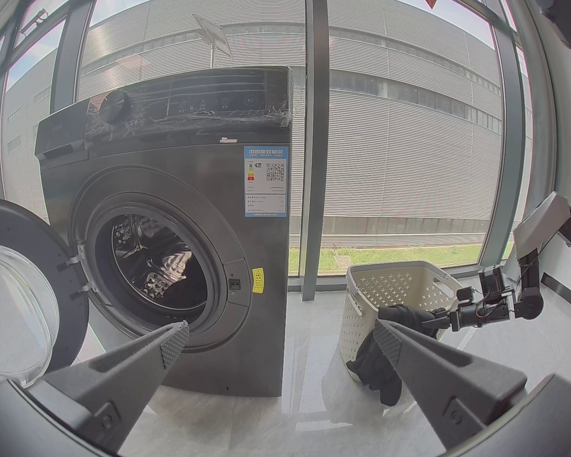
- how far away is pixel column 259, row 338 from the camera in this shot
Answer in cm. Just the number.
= 41.1
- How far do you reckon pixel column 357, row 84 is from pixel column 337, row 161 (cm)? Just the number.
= 39.1
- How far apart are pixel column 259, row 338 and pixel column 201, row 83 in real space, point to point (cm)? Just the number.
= 50.2
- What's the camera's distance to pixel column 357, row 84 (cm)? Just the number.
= 78.0
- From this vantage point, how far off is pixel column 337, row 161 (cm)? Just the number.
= 92.3
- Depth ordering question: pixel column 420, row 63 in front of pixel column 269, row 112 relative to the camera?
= no
